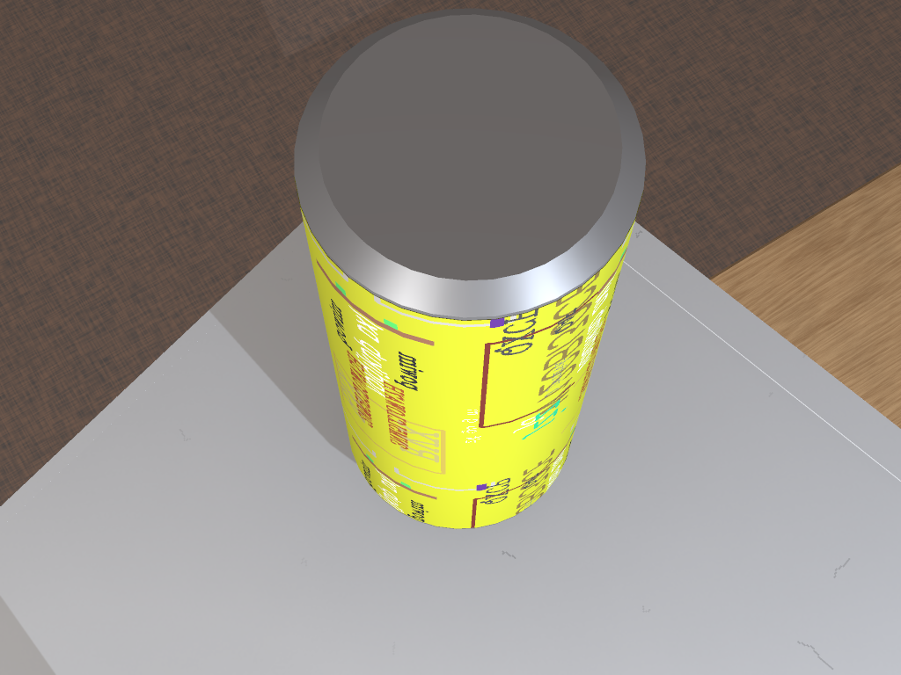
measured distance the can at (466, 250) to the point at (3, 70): 162 cm
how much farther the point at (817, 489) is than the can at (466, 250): 13 cm
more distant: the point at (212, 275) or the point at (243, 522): the point at (212, 275)
